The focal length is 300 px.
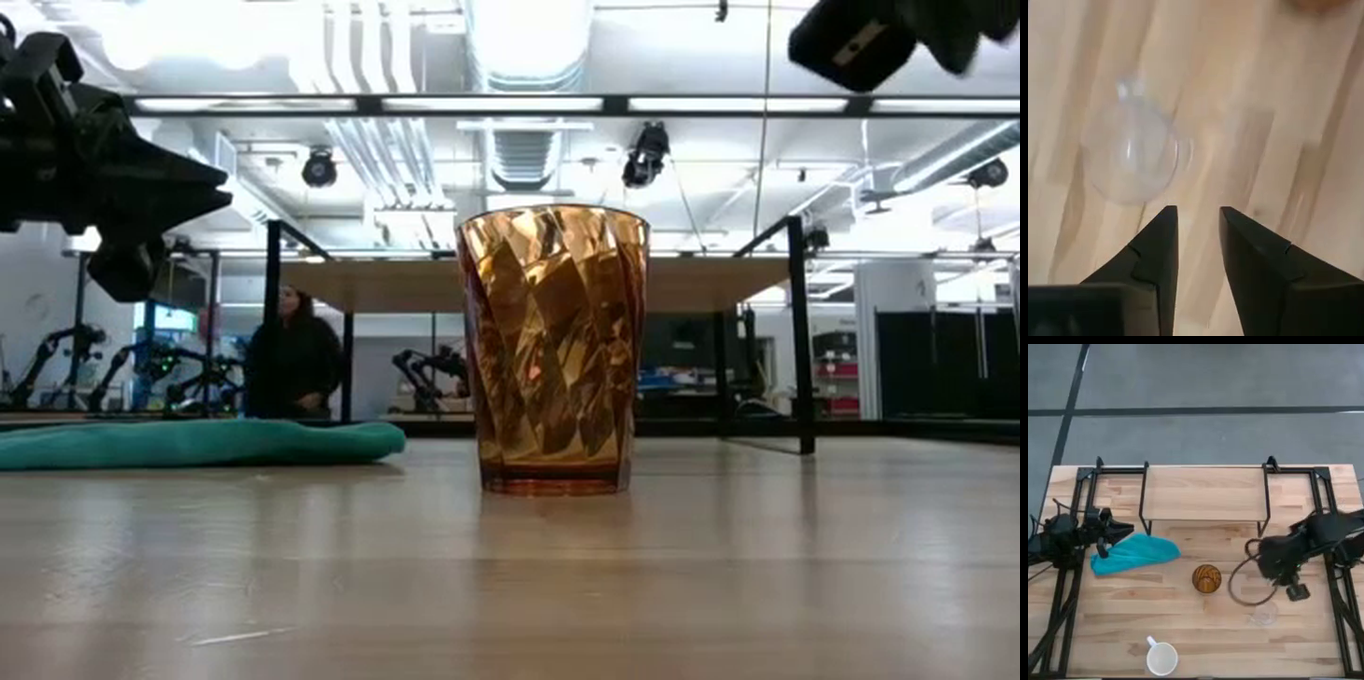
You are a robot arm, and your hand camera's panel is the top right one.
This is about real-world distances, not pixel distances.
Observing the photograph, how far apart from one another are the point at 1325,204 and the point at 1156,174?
0.514 feet

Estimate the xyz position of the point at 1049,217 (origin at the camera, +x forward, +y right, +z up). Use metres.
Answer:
(0.318, -0.157, -0.054)

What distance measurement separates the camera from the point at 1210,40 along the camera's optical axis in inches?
11.05

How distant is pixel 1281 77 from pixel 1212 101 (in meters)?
0.064

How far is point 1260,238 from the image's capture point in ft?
0.269

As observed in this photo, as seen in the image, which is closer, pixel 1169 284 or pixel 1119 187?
pixel 1169 284

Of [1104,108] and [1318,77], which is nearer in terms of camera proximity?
[1318,77]

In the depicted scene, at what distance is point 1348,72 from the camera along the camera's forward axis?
0.266 metres

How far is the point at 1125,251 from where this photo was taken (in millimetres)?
70

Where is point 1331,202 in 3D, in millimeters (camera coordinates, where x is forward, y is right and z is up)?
(276, 119, -31)

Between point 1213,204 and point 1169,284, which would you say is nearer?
point 1169,284

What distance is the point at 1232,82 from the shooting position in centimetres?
28.0

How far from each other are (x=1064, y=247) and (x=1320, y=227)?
0.257 metres

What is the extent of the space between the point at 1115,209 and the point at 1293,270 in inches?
10.35

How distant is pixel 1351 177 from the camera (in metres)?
0.272

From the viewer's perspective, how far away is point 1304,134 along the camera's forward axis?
0.275 m

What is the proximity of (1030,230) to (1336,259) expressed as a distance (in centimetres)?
31.1

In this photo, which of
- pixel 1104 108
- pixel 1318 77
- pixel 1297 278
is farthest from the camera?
pixel 1104 108

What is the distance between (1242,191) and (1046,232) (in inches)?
8.41

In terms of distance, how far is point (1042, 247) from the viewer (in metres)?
0.323

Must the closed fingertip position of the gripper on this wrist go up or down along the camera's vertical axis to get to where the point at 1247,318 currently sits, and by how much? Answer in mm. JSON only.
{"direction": "down", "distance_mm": 23}

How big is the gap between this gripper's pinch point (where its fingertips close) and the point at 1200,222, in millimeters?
188

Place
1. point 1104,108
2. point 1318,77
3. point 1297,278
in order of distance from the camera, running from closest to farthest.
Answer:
point 1297,278 → point 1318,77 → point 1104,108

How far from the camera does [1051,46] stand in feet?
0.994

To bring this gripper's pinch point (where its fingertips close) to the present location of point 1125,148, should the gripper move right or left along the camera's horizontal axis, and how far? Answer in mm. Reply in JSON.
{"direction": "left", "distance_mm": 74}

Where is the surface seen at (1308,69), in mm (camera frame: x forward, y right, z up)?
(271, 97, 86)

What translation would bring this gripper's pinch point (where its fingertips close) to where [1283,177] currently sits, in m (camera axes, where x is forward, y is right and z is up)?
(0.171, 0.074, 0.010)
